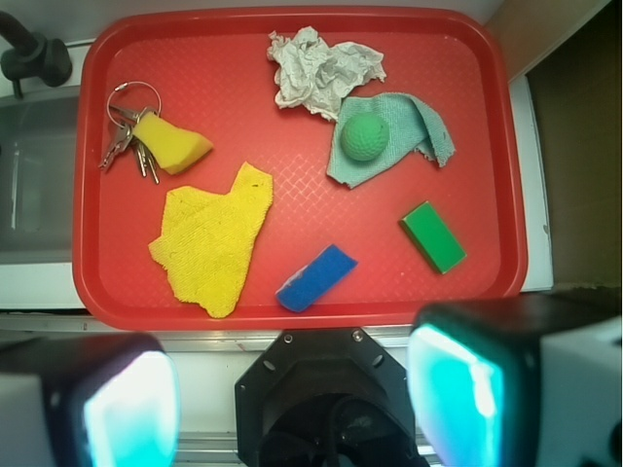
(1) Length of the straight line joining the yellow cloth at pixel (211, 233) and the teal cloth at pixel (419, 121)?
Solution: 21.2 centimeters
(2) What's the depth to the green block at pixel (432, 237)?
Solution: 28.1 centimeters
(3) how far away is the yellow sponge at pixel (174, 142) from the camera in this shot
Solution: 27.2 centimeters
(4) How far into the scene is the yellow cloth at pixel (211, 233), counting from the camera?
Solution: 28.4 centimeters
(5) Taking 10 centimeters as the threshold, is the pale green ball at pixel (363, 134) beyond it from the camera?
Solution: yes
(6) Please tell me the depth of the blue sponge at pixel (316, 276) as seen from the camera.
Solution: 27.9 centimeters
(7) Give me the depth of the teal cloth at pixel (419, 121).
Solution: 28.5 centimeters
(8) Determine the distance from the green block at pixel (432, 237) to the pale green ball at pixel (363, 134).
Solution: 10.9 centimeters
